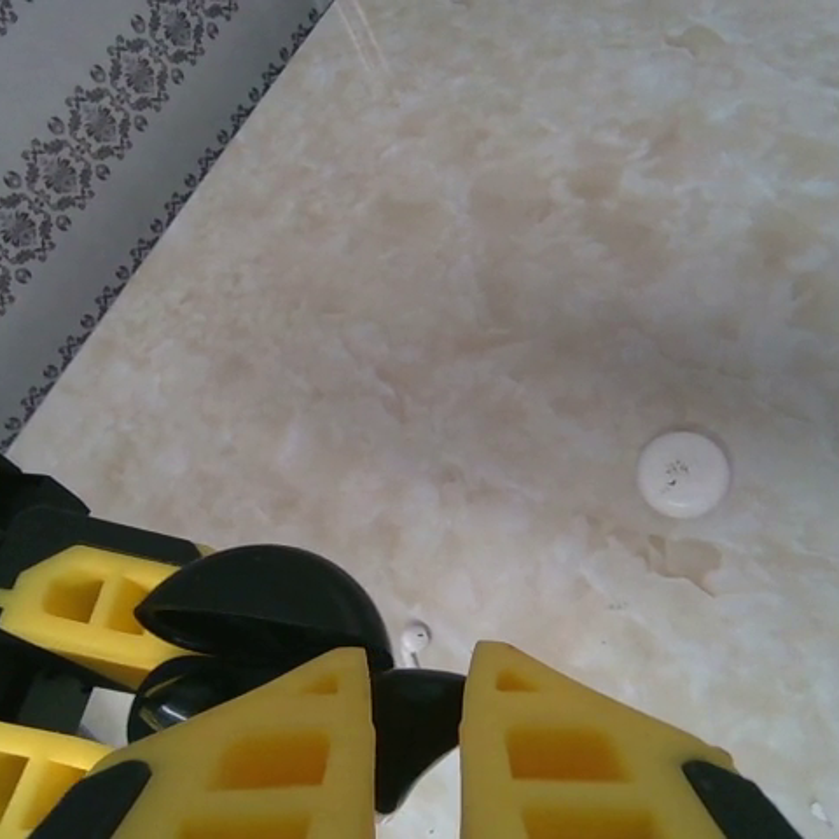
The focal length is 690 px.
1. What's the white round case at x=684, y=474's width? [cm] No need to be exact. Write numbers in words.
Five centimetres
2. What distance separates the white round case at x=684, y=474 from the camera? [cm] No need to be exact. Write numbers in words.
Thirty-eight centimetres
